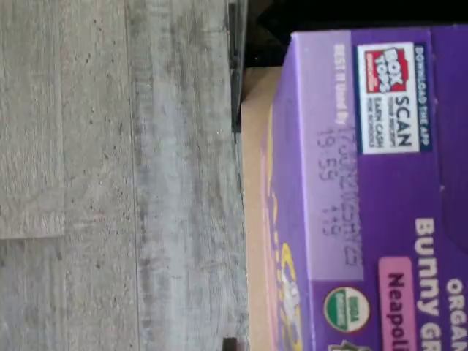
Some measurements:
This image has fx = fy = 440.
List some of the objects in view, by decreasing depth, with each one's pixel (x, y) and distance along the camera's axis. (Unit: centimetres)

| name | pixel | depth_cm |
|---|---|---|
| brown cardboard box | [259, 84] | 30.4 |
| purple cardboard box | [365, 155] | 9.9 |

